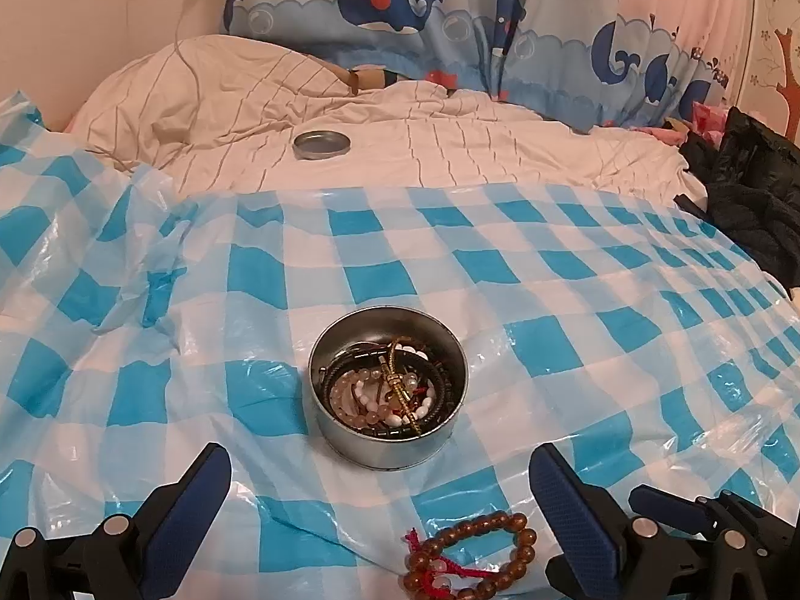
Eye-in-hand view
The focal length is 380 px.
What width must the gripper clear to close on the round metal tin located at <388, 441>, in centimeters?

Approx. 9.5 cm

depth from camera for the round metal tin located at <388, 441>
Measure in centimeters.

Approx. 19.4 cm

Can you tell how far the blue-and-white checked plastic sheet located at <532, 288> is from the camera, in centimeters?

Approx. 33.8 cm

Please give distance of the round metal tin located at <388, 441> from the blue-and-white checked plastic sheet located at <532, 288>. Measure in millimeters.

Approx. 230 mm

